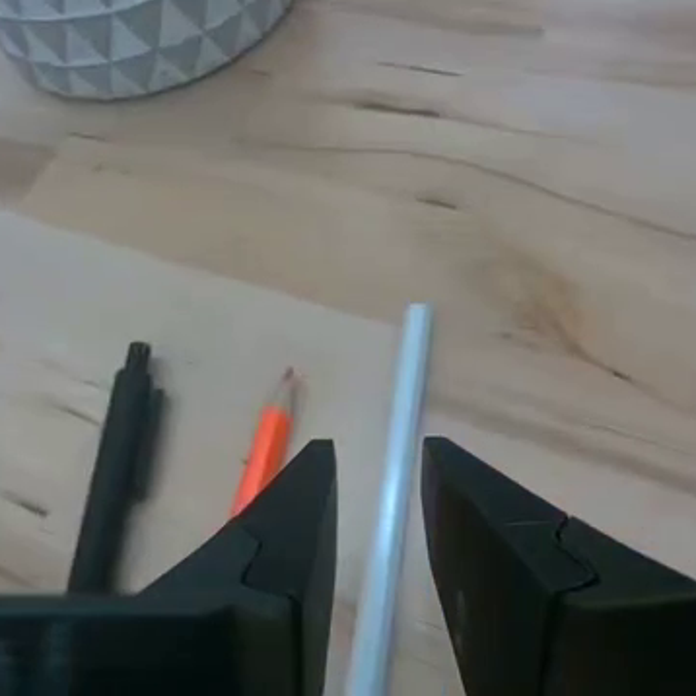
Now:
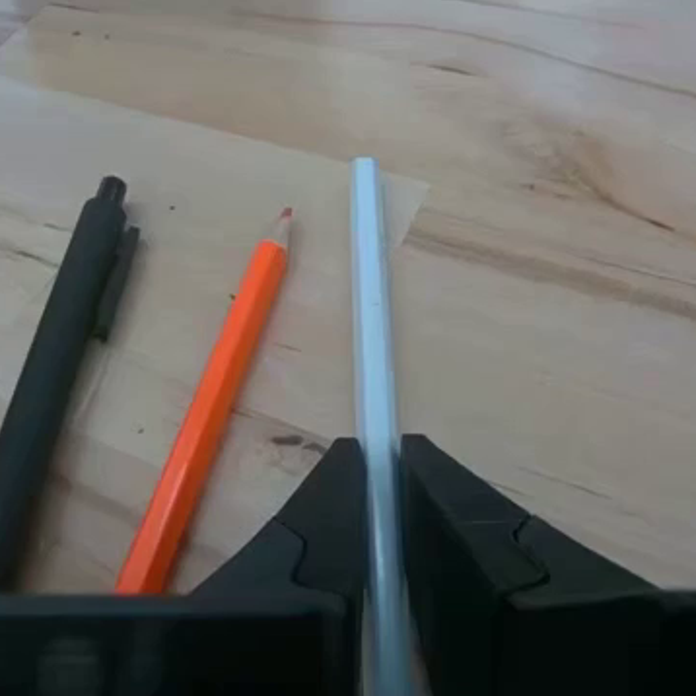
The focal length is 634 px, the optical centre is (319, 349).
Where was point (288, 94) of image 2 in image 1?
[290, 235]
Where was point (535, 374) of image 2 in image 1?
hidden
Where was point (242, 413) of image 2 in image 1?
hidden
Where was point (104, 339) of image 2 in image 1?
[141, 499]
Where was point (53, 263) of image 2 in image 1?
[95, 421]
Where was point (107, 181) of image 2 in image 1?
[135, 347]
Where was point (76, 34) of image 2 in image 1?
[99, 169]
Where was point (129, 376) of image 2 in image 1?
[164, 533]
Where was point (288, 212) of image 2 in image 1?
[290, 373]
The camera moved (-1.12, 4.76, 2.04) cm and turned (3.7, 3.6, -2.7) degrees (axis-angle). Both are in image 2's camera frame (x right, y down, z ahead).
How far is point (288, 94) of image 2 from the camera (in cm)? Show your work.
Match in image 1: (290, 235)
Lens distortion: small
With the camera's turn undone = (290, 235) rotated by (-3.7, -3.6, 2.7) degrees = (255, 274)
Parallax in y = 274 - 94 = 180 px
Pixels from centre = 274 - 349 = -75 px
Depth = (focal length * move down - pixels from centre * move ahead) / parallax = (634 * 4.76 - (-75) * 2.04) / 180 = (3017.84 - (-153)) / 180 = 3170.84 / 180 = 17.6 cm
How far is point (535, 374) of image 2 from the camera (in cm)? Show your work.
Match in image 1: hidden, so can't triangulate
Depth ~ 12.2 cm
